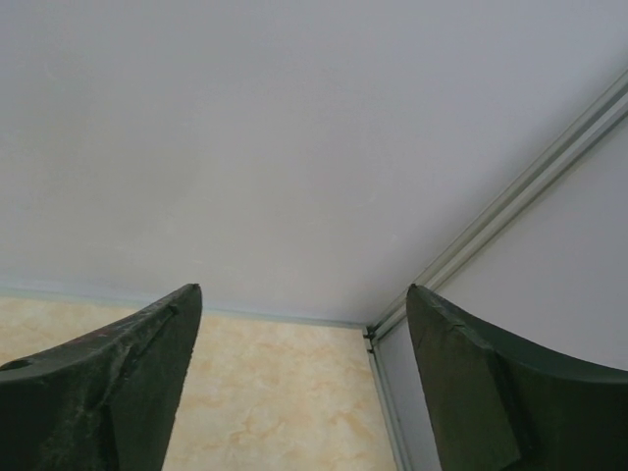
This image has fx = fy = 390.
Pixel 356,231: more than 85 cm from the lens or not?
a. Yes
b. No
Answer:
b
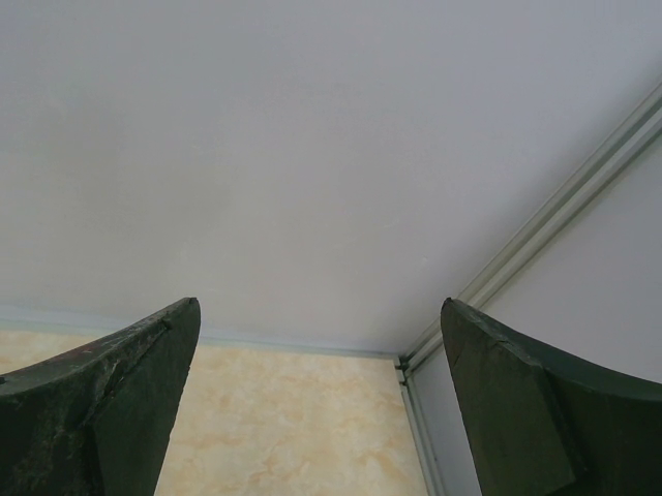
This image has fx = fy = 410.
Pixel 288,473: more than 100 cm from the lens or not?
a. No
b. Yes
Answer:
a
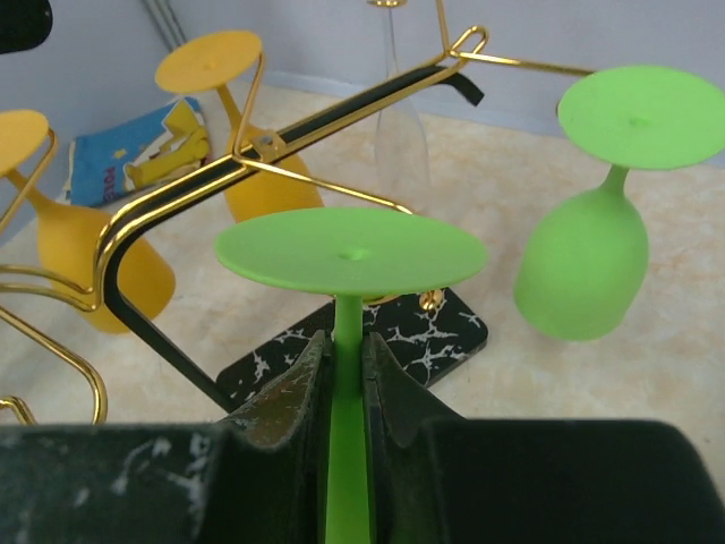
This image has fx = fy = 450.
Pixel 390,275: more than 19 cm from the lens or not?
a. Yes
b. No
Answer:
b
